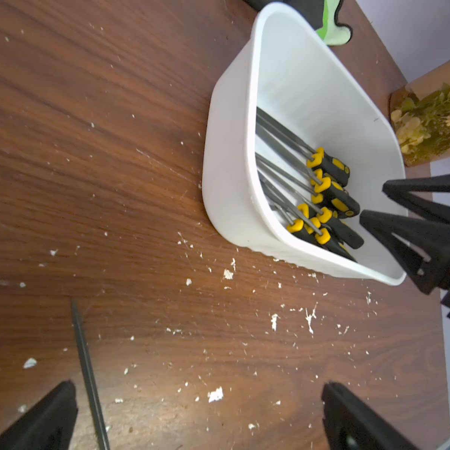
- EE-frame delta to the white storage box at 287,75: 3 inches right, 4 inches up and 8 inches forward
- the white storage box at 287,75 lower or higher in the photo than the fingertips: higher
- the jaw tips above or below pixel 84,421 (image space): above
